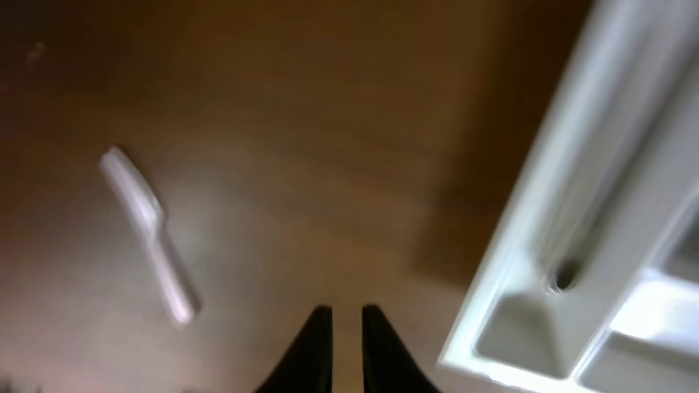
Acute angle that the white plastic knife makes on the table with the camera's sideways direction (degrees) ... 76
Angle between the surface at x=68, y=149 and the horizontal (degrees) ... 0
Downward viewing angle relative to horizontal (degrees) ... 69
